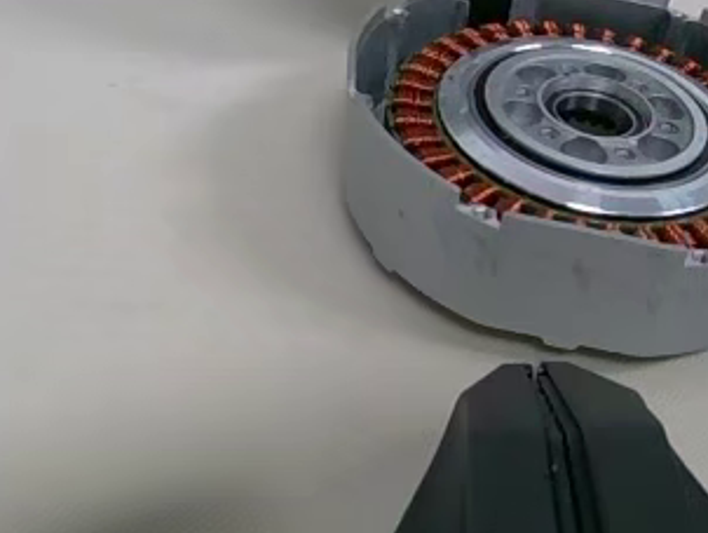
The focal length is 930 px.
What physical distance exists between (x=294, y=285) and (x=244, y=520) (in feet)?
0.160

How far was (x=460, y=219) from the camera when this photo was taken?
146 millimetres

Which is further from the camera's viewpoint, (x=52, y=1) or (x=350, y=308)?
(x=52, y=1)

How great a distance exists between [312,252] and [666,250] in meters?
0.066

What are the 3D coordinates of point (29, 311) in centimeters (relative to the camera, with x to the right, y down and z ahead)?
(-5.3, 0.7, 15.8)

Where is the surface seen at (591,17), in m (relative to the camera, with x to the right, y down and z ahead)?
(0.053, -0.055, 0.205)

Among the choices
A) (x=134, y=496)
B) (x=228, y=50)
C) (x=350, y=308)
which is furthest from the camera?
(x=228, y=50)

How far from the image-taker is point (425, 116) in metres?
0.172

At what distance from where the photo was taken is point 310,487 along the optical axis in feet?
0.445

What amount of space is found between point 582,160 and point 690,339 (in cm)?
3.7

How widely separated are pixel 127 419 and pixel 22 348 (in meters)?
0.023

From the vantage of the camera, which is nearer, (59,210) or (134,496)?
(134,496)

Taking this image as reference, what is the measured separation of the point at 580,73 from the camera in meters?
0.184

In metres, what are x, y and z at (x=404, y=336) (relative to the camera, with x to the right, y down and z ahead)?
(0.009, 0.012, 0.159)

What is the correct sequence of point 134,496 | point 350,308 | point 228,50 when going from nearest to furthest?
point 134,496 < point 350,308 < point 228,50

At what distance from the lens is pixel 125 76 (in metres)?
0.211

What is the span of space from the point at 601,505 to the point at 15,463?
9.6 cm

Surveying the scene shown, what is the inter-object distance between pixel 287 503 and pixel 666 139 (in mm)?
95

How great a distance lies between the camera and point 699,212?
15.6cm

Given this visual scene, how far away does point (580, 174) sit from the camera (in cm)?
15.9

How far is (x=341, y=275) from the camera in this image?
0.169 m

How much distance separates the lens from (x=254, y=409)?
0.146 m
